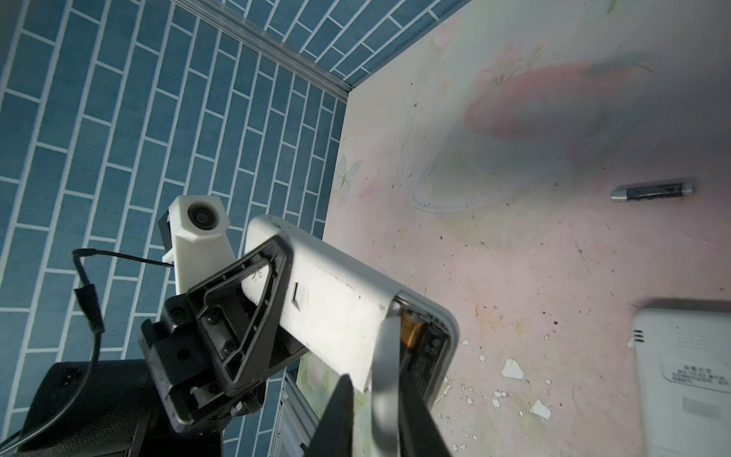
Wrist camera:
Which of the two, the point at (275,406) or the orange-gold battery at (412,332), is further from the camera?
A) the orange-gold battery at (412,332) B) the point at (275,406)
B
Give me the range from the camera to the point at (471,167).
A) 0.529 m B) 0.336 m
B
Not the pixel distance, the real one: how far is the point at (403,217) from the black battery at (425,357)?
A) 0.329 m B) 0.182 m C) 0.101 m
A
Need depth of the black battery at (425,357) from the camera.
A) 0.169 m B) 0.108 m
B
